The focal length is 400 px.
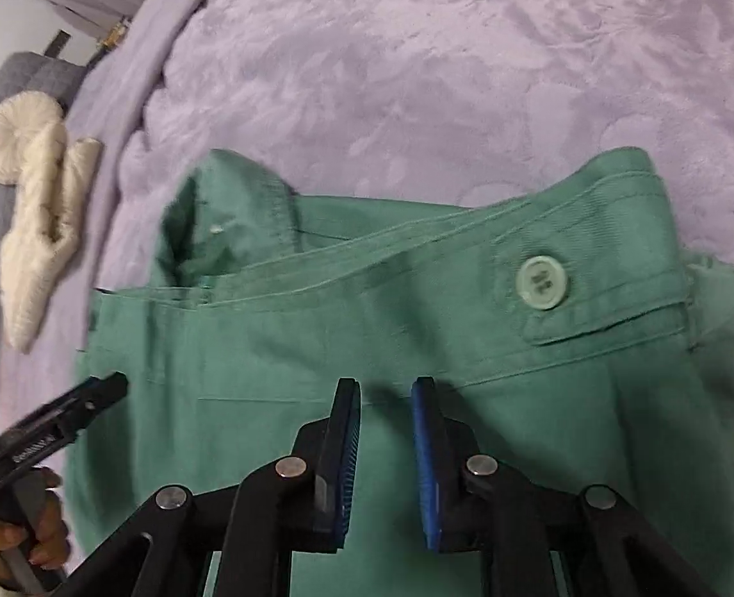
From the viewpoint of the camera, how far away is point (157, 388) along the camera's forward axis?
0.776ft

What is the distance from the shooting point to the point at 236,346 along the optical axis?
7.58 inches

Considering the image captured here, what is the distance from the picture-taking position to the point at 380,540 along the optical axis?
138 mm

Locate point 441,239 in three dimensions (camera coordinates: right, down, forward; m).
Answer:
(0.028, -0.022, 0.144)

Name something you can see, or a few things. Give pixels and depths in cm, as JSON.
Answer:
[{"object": "button", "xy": [543, 282], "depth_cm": 12.3}, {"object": "trousers", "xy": [456, 341], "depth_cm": 13.9}]

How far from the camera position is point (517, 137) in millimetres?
135

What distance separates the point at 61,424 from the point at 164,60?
53.8 centimetres

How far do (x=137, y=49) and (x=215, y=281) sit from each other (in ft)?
2.09

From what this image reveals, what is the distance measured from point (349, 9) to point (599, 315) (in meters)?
0.24

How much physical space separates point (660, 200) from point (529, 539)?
0.357 ft

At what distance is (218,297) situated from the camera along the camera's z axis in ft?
0.69

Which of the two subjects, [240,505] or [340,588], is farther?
[340,588]

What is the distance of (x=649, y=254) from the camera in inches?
3.91

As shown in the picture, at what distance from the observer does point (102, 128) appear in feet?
1.63

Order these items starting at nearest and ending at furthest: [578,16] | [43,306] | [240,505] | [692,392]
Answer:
1. [240,505]
2. [692,392]
3. [578,16]
4. [43,306]

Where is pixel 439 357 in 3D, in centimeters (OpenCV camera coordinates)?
(2.6, 2.2, 14.1)

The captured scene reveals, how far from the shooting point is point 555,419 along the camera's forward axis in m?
0.12

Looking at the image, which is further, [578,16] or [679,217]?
[578,16]
